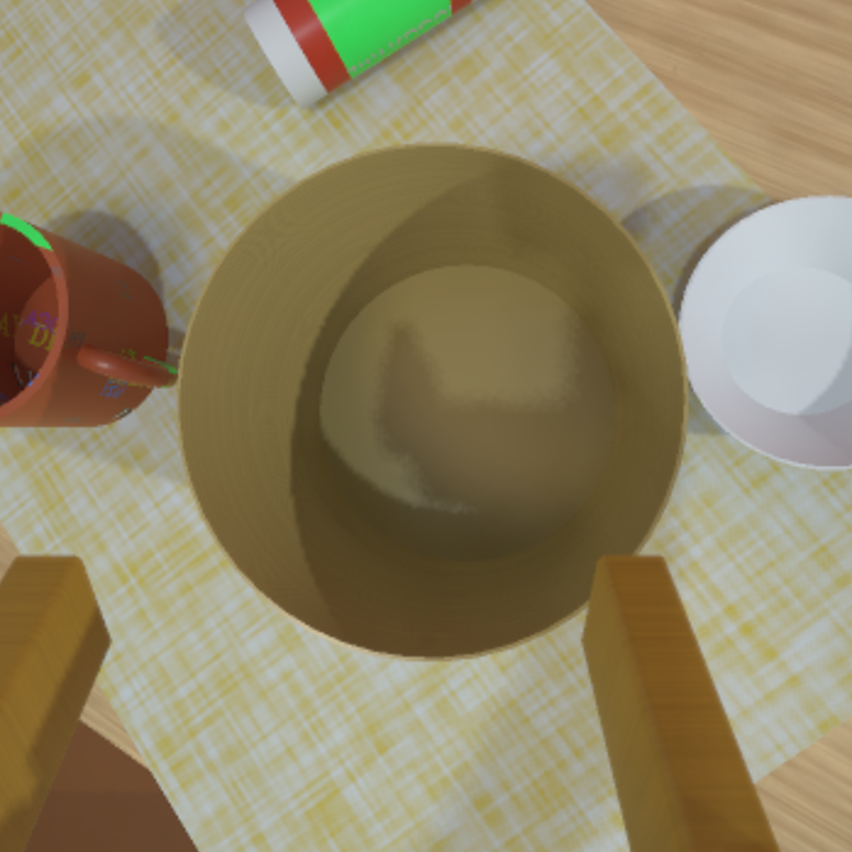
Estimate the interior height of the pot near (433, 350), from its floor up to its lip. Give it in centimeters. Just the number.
11.9
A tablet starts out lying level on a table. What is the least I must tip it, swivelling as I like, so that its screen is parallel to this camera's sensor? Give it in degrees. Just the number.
10
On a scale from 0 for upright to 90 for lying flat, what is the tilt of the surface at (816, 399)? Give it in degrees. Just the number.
89
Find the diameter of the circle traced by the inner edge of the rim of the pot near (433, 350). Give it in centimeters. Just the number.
15.5
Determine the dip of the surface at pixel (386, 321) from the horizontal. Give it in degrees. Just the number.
0
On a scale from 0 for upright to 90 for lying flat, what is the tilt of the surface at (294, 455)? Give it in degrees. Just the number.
4
